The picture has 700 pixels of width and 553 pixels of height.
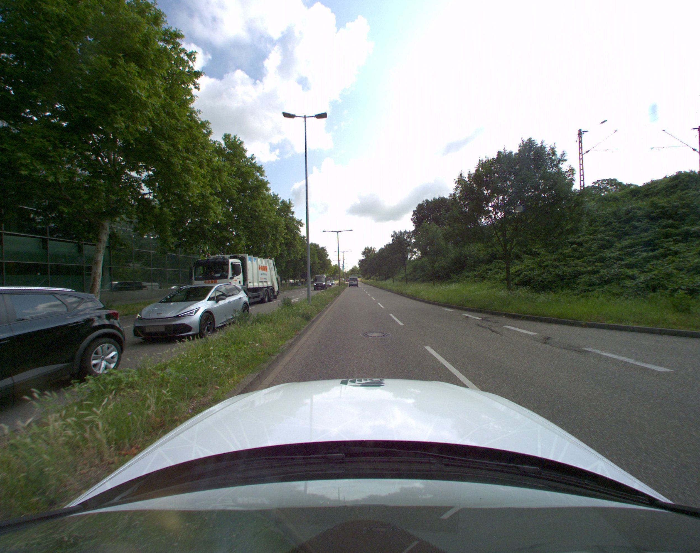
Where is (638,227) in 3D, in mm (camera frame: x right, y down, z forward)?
(16662, -2805, 15025)

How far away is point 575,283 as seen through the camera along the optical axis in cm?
1328

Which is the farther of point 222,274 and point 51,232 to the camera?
point 51,232

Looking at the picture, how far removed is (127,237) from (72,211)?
5.73 metres

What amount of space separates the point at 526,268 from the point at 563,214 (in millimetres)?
5876

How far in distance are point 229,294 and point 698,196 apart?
80.4 feet

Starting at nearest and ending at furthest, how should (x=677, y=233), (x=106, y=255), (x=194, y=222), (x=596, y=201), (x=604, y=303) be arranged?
(x=604, y=303) → (x=677, y=233) → (x=596, y=201) → (x=194, y=222) → (x=106, y=255)

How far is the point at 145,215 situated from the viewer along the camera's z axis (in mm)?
16721

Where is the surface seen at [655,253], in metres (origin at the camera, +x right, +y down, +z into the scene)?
(15.11, -1.11, 12.81)

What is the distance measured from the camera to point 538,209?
13.3m

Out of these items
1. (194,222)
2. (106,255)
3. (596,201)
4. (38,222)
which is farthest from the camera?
(106,255)

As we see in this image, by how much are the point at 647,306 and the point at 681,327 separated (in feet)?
8.75

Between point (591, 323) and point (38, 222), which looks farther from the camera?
point (38, 222)

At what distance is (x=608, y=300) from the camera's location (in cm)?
1052

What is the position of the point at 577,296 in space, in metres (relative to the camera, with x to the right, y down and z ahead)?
(10.36, 0.91, 11.92)

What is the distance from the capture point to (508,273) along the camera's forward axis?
63.7 ft

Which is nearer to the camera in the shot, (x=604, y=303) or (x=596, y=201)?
(x=604, y=303)

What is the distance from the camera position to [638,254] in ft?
42.1

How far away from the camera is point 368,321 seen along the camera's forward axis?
393 inches

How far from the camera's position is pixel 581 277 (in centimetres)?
1337

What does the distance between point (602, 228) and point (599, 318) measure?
1279cm

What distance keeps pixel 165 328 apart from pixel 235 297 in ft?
12.2

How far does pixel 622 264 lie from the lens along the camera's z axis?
1284cm
